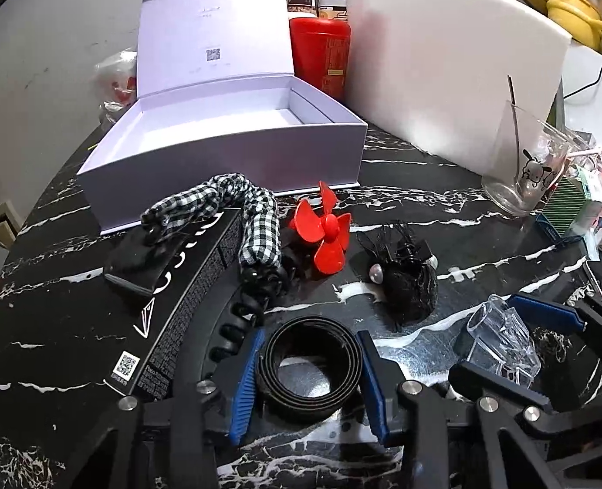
> Estimate how far the surface at x=165, y=359 lies from the surface at x=225, y=426 in the physical scene.
About 50 millimetres.
> Estimate how far the surface at x=258, y=105 lies from the surface at x=477, y=195 in the physical scene.
About 311 millimetres.
> Estimate how far the surface at x=428, y=87 lies from the surface at x=345, y=330 in the physical scene.
About 306 millimetres.
> How far away does the surface at x=428, y=87 sit from the point where this was shot?
About 257 millimetres.
> When you look at this photo, can you tell me which of the two, the surface at x=225, y=426 or the surface at x=204, y=237, is positioned farther away from the camera that took it?
The surface at x=204, y=237.
